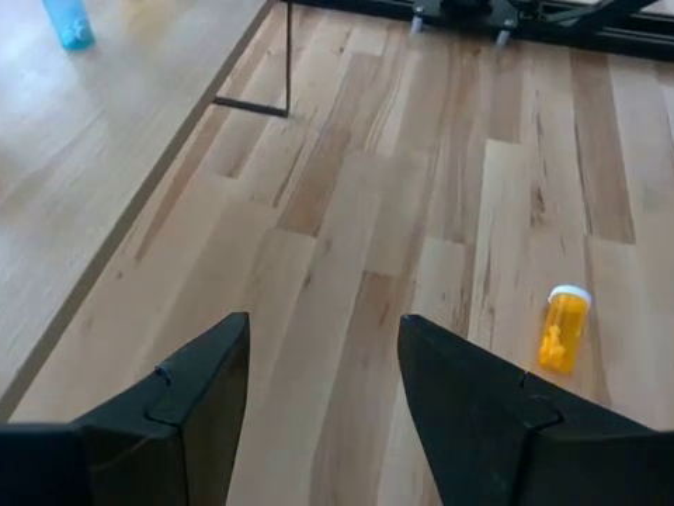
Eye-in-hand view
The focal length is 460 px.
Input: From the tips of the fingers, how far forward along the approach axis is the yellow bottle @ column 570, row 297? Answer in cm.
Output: 21.2
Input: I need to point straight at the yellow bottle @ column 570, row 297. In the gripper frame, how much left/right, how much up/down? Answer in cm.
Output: right: 19.9, down: 8.9
